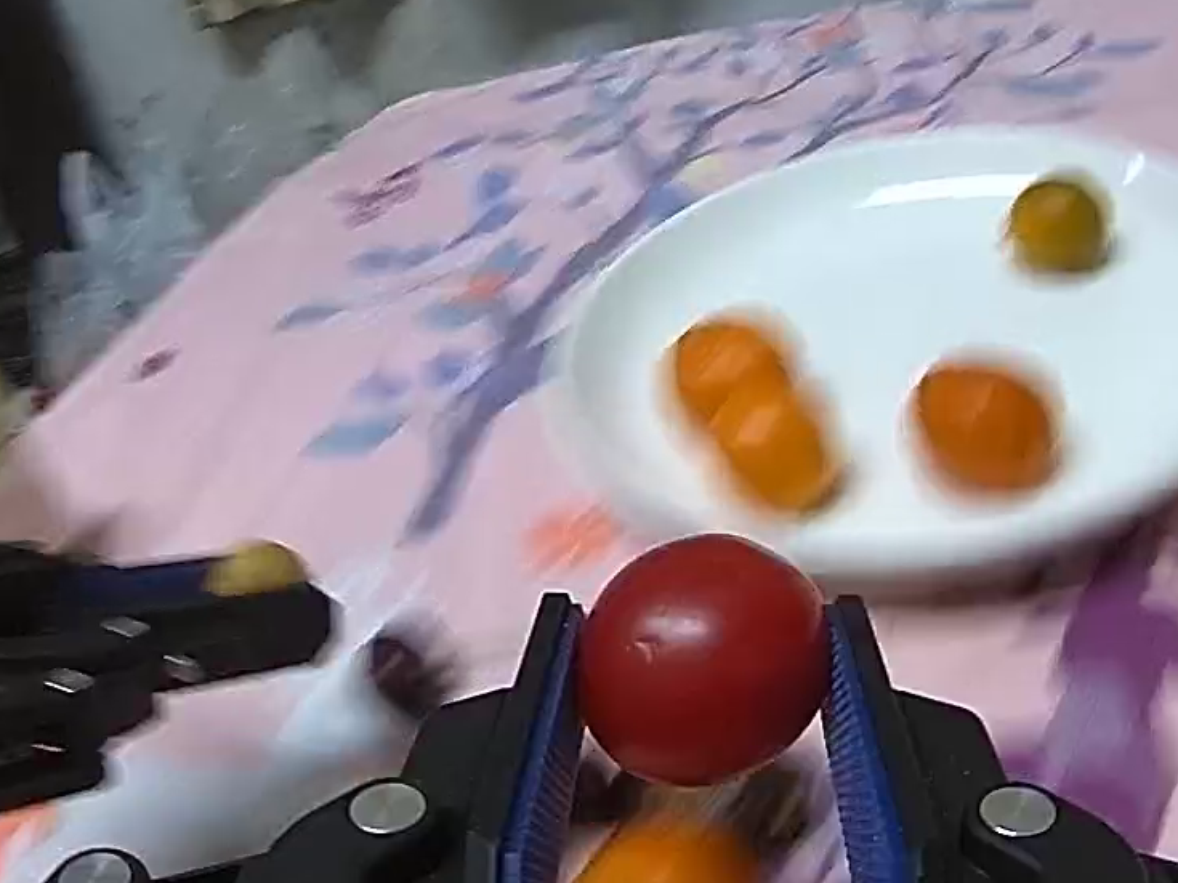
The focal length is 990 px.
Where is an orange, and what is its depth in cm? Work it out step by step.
Position in the image: (986, 422)
Opposite edges: (915, 427), (1055, 427)
Size in the image = 1055 − 915 = 140 px
Actual size ≈ 3.9 cm
Distance = focal length × actual size ÷ size in the image = 990 × 3.9 ÷ 140 = 27.6 cm
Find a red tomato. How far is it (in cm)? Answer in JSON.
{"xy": [701, 646], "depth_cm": 10.4}
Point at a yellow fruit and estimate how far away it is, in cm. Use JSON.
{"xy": [1058, 220], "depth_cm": 34.0}
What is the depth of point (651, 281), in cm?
39.4
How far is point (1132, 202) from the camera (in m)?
0.356
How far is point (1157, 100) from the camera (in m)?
0.462
